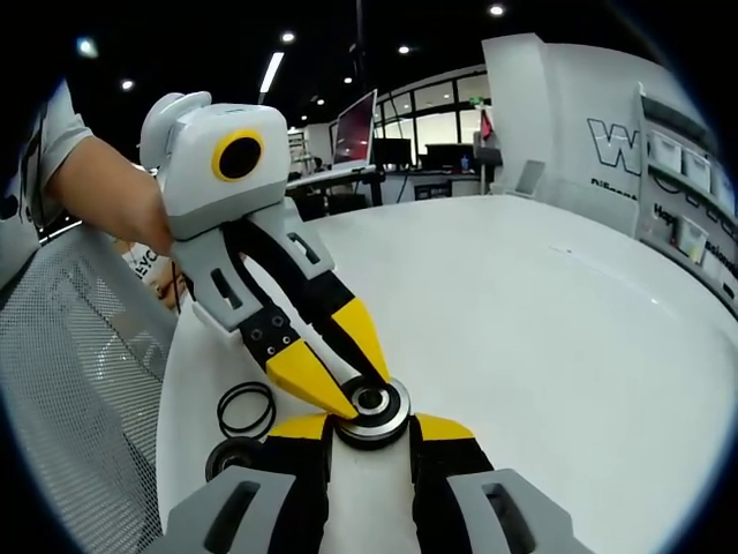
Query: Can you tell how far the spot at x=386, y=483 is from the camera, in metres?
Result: 0.095
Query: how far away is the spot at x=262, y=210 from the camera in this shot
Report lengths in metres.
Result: 0.123
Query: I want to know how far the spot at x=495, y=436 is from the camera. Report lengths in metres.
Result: 0.108
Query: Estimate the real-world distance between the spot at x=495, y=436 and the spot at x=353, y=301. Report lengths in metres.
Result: 0.113
